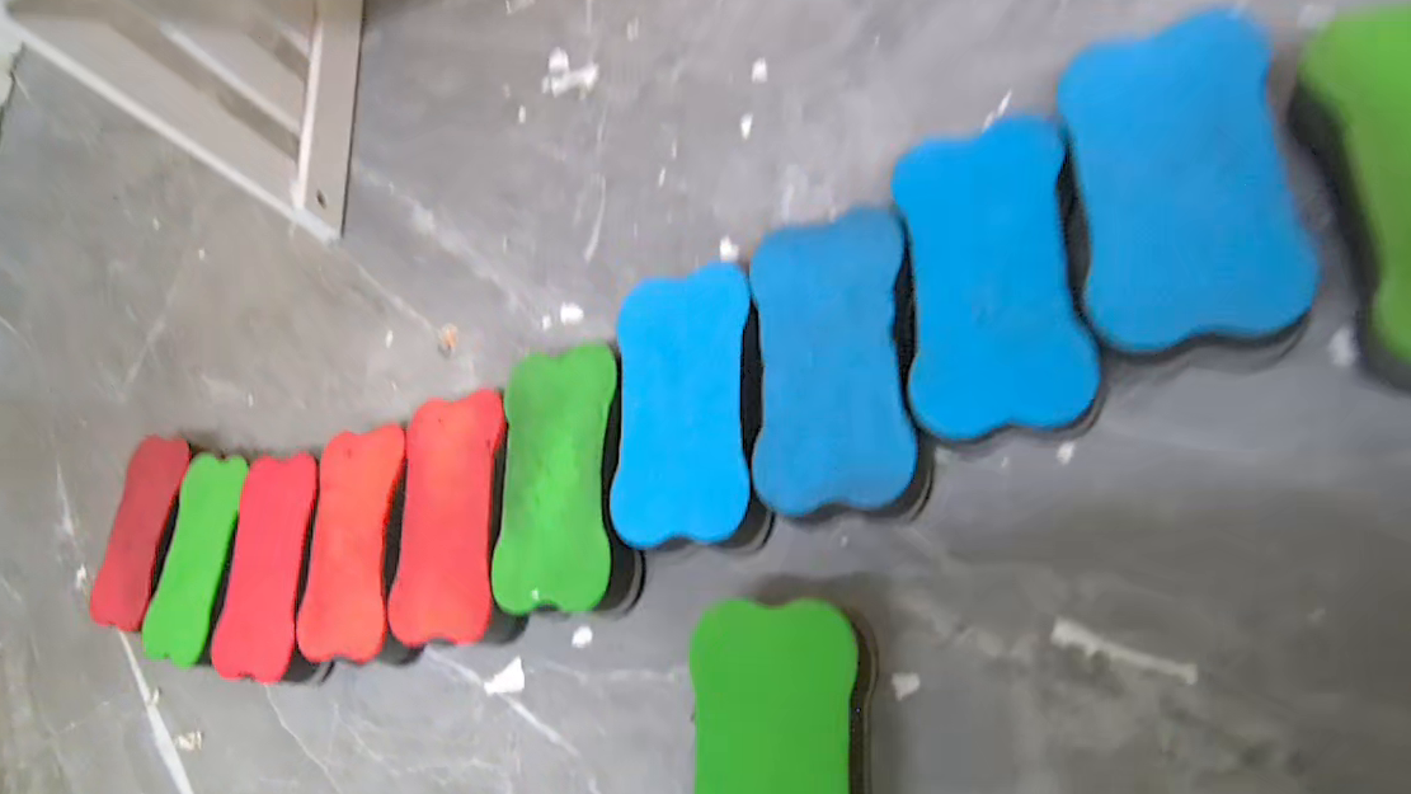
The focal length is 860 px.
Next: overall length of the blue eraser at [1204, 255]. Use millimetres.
I'd guess 65 mm.

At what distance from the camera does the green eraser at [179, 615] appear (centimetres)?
The camera is 29.6 cm from the green eraser at [179, 615].

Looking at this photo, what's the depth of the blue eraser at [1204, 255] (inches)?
6.7 in.

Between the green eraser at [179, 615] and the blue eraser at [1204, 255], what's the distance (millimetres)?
About 306 mm.

